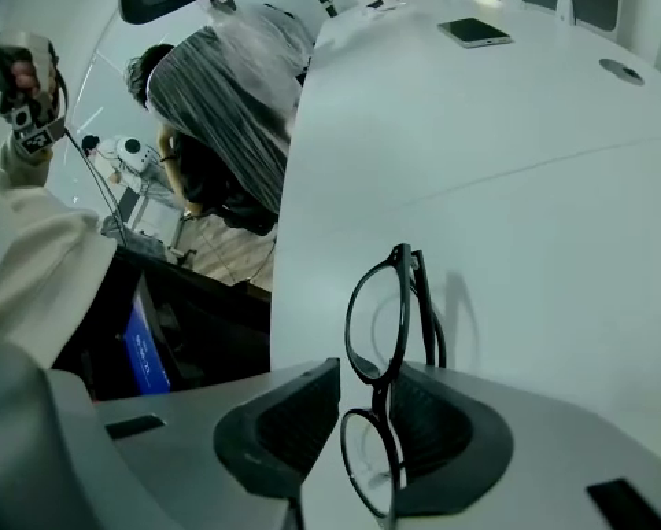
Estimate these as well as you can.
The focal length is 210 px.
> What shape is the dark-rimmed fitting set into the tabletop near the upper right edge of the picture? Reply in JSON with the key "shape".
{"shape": "round"}
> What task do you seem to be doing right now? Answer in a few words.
Gripping a pair of glasses
> From where the camera stands, is the point near (x=535, y=183) or the spot at pixel (x=353, y=192) closer? Answer in a sentence.
The point near (x=535, y=183) is the nearer one.
> How far is it from the spot at pixel (x=353, y=192) over to the spot at pixel (x=220, y=131)? Tell me briefly.
Around 492 mm, point to point.
> For the log: distance between the point near (x=535, y=183) and the spot at pixel (x=314, y=287)? Tell me briefly.
Around 187 mm.
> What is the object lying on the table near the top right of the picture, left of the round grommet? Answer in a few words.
A smartphone
